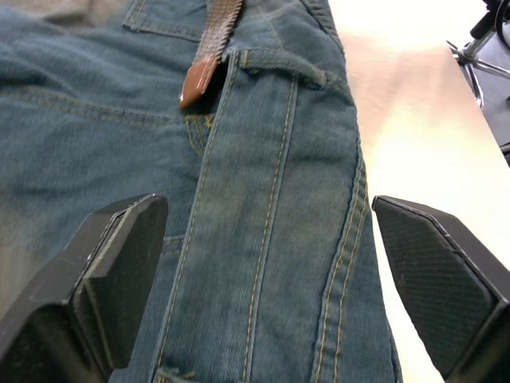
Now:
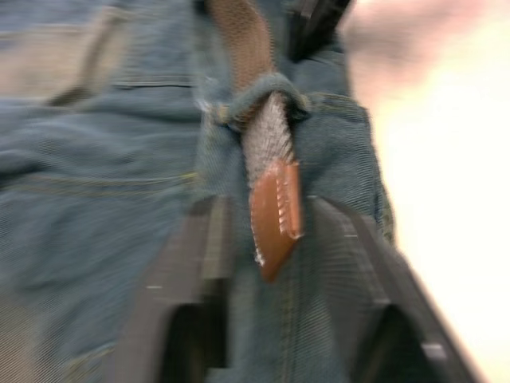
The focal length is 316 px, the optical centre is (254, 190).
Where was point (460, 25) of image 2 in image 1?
[431, 65]
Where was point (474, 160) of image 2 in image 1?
[418, 176]
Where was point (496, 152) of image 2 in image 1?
[435, 174]
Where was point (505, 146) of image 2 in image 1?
[443, 171]
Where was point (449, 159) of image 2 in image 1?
[400, 171]
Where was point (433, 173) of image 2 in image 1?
[386, 179]
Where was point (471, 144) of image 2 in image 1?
[419, 162]
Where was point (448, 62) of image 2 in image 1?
[415, 92]
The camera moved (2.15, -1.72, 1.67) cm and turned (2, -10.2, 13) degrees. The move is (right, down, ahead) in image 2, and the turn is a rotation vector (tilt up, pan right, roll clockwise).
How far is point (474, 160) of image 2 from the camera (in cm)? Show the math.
Same point in image 1: (418, 176)
Lens distortion: small
Without the rotation = (418, 176) rotated by (-2, 10.2, -13) degrees = (489, 138)
Disparity in y = 138 - 160 = -22 px
Pixels from centre = 138 - 190 = -52 px
Depth = (focal length · move down - pixels from centre · move ahead) / disparity = (316 · (-1.72) - (-52) · 1.67) / (-22) = (-543.52 - (-86.84)) / (-22) = -456.68 / (-22) = 20.8 cm
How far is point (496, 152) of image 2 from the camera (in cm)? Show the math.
Same point in image 1: (435, 174)
Lens distortion: small
Without the rotation = (435, 174) rotated by (-2, 10.2, -13) degrees = (509, 131)
Disparity in y = 131 - 152 = -21 px
Pixels from centre = 131 - 190 = -59 px
Depth = (focal length · move down - pixels from centre · move ahead) / disparity = (316 · (-1.72) - (-59) · 1.67) / (-21) = (-543.52 - (-98.53)) / (-21) = -444.99 / (-21) = 21.2 cm
